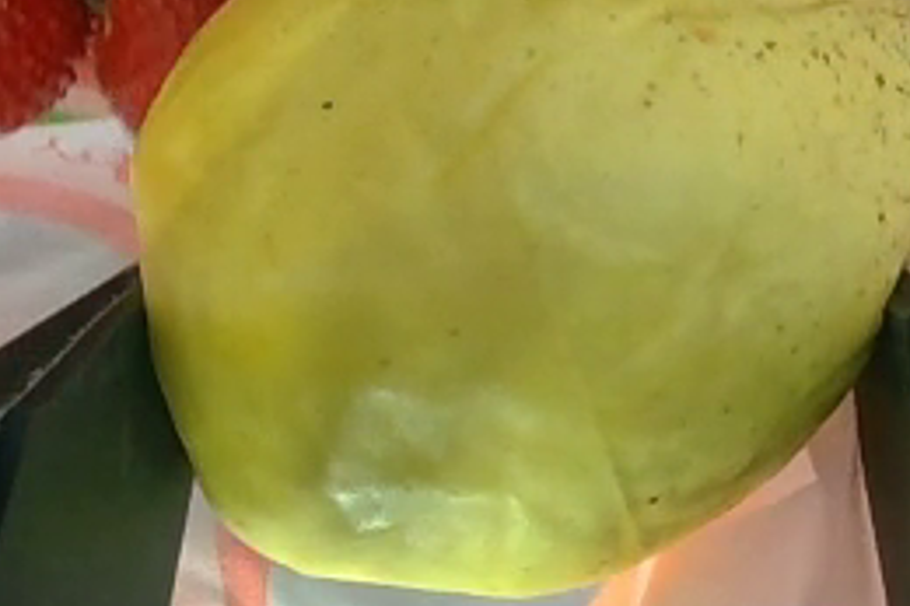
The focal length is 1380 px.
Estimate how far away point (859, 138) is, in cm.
12.0
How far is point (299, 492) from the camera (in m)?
0.112
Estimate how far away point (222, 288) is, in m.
0.113
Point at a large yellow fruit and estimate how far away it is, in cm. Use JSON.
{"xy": [551, 211], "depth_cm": 11.0}
